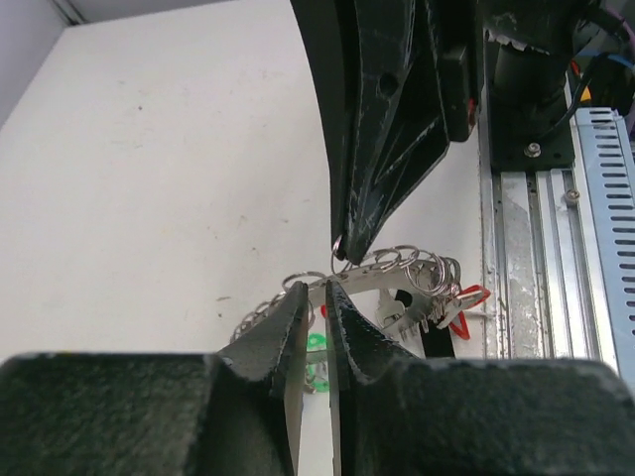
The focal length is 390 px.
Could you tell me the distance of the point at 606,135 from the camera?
1.178 feet

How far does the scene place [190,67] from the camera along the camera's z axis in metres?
0.55

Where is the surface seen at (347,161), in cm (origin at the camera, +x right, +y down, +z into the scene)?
(1.3, -3.5, 17.0)

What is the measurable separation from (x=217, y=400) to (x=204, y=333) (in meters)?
0.34

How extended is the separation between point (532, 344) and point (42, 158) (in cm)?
63.7

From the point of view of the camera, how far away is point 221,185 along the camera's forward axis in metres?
0.44

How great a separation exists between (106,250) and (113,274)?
3.5 cm

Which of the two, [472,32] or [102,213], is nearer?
[472,32]

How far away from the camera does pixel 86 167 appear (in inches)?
20.09

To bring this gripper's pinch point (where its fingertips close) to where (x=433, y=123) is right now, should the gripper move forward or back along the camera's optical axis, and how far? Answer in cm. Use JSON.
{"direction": "forward", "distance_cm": 3.1}

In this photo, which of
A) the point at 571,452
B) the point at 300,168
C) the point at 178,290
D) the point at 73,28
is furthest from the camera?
the point at 73,28

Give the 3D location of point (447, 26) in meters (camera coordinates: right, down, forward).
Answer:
(0.053, -0.088, 0.158)

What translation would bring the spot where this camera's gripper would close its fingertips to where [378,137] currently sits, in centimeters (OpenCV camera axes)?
(2.4, -6.0, 0.8)

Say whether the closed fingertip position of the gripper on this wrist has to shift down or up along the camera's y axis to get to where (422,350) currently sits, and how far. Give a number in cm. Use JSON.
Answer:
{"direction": "down", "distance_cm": 6.9}

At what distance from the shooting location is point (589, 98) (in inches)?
15.29

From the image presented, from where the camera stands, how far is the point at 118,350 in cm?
37.6

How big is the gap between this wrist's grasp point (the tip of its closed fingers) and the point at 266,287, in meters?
0.23

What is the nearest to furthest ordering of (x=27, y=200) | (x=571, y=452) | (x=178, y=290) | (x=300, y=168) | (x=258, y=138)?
(x=571, y=452)
(x=178, y=290)
(x=300, y=168)
(x=258, y=138)
(x=27, y=200)

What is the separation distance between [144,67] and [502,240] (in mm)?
555

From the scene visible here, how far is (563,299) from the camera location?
0.30 meters

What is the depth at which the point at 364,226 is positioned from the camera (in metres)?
0.18

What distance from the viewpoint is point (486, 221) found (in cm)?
34.9

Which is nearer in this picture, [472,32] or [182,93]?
[472,32]

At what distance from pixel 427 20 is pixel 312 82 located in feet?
1.18

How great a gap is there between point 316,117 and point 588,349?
1.133ft

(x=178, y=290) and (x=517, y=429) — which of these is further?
(x=178, y=290)

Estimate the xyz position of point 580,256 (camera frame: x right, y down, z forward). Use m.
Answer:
(0.216, 0.012, 0.317)
